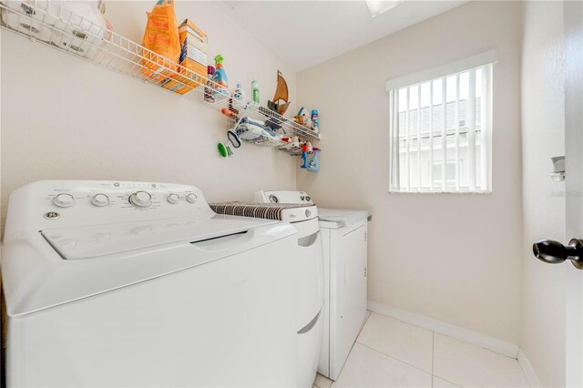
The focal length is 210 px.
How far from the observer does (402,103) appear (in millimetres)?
1739

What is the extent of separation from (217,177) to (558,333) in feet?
6.17

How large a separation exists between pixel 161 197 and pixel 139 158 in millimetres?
342

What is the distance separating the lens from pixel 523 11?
127 centimetres

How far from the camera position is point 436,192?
156cm

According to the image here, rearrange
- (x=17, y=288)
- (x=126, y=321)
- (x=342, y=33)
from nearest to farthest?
(x=17, y=288) → (x=126, y=321) → (x=342, y=33)

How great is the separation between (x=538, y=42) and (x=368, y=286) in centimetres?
188

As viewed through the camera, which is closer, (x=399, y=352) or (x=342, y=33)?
(x=399, y=352)

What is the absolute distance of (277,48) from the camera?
1911 mm

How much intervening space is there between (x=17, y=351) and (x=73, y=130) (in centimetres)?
95

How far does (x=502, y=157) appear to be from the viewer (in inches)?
53.7

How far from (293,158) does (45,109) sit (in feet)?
5.66

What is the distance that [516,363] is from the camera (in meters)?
1.29

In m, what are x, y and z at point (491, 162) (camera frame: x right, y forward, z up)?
(1.33, 1.40, 0.21)

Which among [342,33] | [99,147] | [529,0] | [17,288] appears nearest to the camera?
[17,288]

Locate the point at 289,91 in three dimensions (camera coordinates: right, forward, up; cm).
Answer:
(-2, 220, 107)

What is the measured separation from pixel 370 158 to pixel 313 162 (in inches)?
20.4

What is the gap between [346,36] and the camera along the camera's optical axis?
1.78 meters

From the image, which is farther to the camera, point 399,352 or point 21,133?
point 399,352

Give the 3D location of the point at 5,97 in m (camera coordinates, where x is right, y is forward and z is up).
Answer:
(-1.00, 0.73, 0.34)

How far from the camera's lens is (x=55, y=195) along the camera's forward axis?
0.66 m

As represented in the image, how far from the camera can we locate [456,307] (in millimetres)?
1513

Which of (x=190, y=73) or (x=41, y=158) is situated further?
(x=190, y=73)
